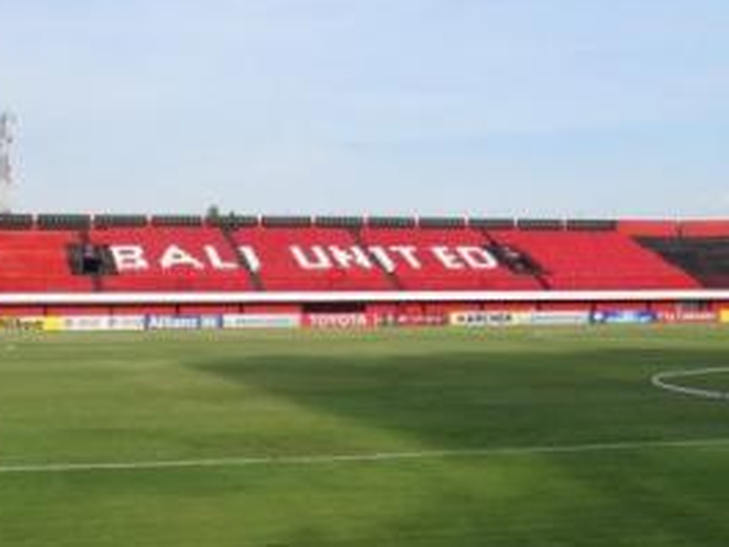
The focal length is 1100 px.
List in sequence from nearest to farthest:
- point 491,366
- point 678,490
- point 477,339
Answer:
point 678,490 → point 491,366 → point 477,339

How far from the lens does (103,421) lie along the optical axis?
16.9 metres

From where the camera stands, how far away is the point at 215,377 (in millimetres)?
25201

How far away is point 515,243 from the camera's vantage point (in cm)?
7270

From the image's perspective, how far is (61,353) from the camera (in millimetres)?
34257

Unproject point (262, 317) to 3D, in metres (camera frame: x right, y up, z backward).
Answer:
(-5.45, -2.36, -58.46)

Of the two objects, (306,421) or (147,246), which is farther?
(147,246)

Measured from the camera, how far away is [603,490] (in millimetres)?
11799

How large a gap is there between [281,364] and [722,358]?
39.3 ft

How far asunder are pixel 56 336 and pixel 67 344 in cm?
695

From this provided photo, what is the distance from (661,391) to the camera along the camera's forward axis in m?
22.3

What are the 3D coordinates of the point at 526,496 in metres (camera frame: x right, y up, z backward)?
(1.60, -2.24, -11.34)

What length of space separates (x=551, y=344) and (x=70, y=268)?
31772 mm

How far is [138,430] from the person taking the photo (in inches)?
629

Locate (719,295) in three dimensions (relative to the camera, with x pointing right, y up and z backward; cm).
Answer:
(1993, -132, -6626)

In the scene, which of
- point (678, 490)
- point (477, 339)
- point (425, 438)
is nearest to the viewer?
point (678, 490)

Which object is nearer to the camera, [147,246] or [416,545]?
[416,545]

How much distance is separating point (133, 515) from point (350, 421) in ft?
24.5

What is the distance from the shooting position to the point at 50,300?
56221 millimetres

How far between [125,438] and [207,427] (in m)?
1.61

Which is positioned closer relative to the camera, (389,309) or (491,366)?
(491,366)

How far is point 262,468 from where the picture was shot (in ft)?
41.8

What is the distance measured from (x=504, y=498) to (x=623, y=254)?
205 ft
